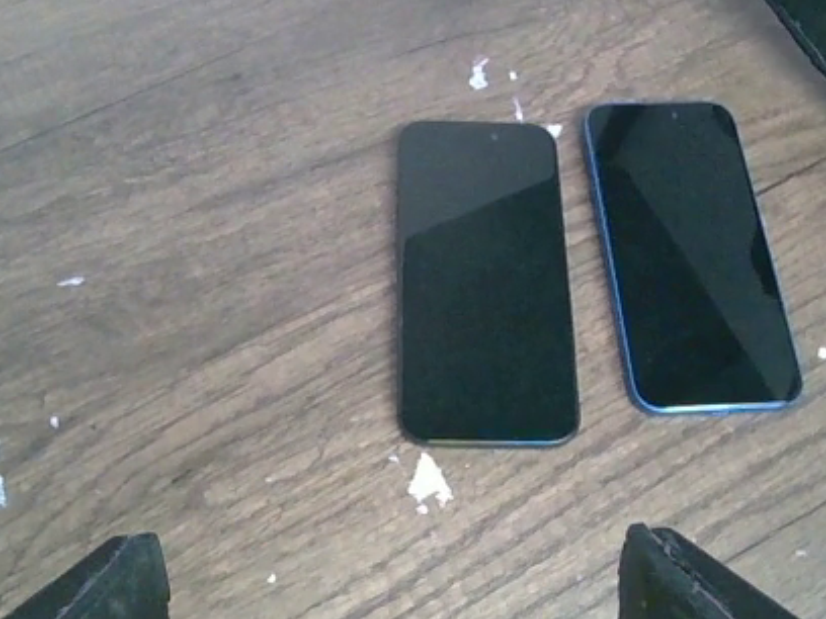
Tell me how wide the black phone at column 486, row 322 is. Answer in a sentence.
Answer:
My estimate is 7 cm.
